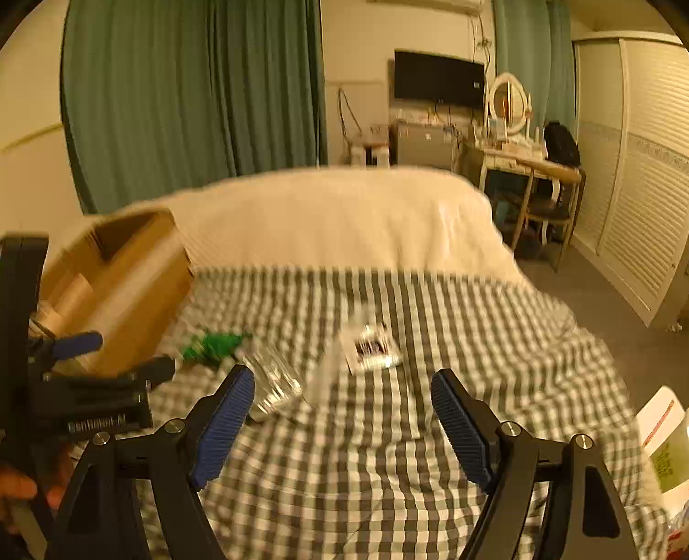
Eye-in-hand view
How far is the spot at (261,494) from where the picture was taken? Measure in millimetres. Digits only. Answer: 171
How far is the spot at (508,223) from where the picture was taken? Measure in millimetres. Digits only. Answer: 1920
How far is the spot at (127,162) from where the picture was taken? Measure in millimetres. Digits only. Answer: 1010
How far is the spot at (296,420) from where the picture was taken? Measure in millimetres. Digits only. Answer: 236
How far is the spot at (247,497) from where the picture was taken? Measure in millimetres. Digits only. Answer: 168
